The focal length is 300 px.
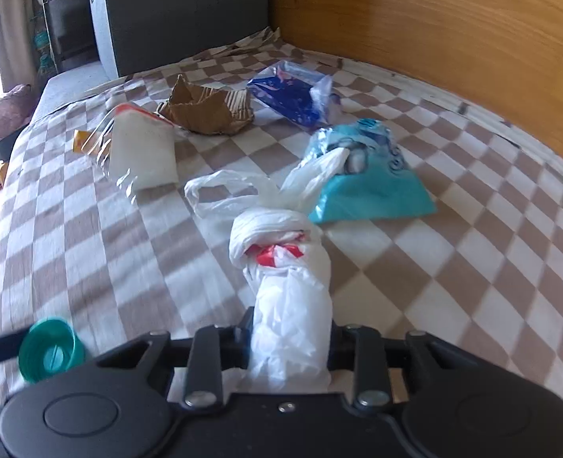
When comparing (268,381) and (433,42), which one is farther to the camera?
(433,42)

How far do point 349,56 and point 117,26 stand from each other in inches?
17.23

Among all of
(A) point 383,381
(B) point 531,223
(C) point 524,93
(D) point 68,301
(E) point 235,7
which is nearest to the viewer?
(A) point 383,381

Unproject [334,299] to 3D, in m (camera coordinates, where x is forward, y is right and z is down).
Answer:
(0.175, 0.032, 0.043)

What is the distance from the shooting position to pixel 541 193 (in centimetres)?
24.1

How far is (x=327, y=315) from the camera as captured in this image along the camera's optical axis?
0.10 metres

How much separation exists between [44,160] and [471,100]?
23.77 inches

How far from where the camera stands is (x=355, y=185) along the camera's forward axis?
0.21 metres

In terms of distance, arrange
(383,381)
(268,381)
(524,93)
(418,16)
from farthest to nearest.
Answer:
1. (418,16)
2. (524,93)
3. (268,381)
4. (383,381)

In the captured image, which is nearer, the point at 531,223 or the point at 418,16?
the point at 531,223

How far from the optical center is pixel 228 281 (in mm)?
184

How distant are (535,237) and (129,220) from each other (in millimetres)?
367

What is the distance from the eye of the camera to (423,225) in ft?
0.71

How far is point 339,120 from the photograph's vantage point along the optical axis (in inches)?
13.15

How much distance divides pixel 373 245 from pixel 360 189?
0.04 meters

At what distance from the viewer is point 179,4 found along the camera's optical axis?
42.4 cm

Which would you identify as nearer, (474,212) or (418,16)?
(474,212)

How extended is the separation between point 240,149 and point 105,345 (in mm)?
220

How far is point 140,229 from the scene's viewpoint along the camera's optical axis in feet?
0.71

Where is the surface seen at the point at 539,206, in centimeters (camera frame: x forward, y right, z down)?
(23.0, 28.1, -2.9)

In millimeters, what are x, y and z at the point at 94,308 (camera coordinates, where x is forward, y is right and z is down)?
(166, -127, 52)

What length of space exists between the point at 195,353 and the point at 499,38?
1.475ft

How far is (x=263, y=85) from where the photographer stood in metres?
0.33
